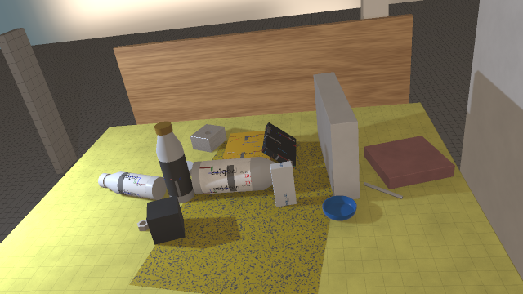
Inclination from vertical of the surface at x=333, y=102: 90 degrees
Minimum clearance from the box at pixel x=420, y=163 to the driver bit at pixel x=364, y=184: 8 mm
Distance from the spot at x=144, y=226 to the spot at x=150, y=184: 90 mm
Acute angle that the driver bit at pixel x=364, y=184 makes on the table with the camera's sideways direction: 45 degrees
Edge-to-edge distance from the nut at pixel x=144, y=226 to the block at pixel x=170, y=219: 8 mm
